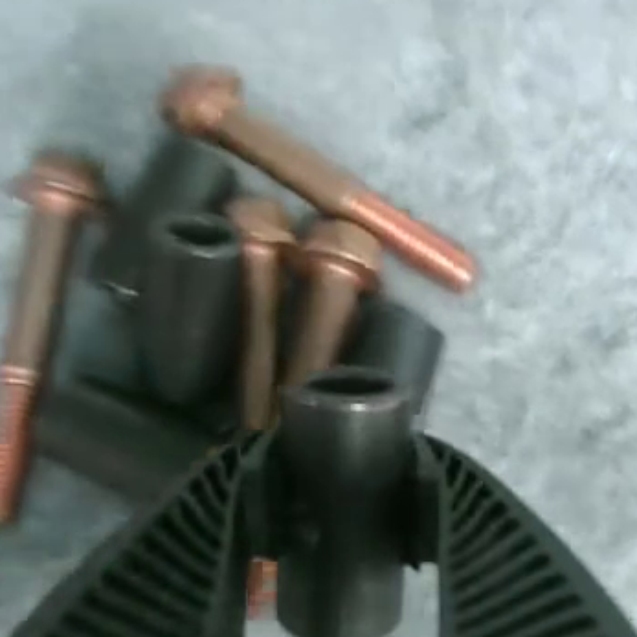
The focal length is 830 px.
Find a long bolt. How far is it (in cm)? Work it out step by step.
Location: (261, 223)
Opposite edges: (258, 199), (273, 397)
Apparent size = sqrt((273 - 258)^2 + (397 - 199)^2) = 199 px
Physical size: about 3.9 cm
Distance = focal length * physical size / apparent size = 830 * 3.9 / 199 = 16.3 cm
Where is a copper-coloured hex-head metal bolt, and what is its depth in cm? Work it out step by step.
Location: (204, 96)
Opposite edges: (173, 80), (466, 252)
Apparent size = sqrt((466 - 173)^2 + (252 - 80)^2) = 340 px
Physical size: about 6.9 cm
Distance = focal length * physical size / apparent size = 830 * 6.9 / 340 = 16.8 cm
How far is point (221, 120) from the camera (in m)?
0.169
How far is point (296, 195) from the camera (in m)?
0.177
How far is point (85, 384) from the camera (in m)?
0.153
